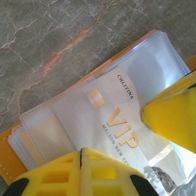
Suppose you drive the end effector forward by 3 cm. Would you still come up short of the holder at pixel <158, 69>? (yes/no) Yes.
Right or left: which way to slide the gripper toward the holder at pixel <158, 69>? Right.
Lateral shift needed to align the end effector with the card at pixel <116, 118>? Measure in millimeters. 21 mm to the right.
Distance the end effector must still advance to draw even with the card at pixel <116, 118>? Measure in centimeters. 1.9 cm.
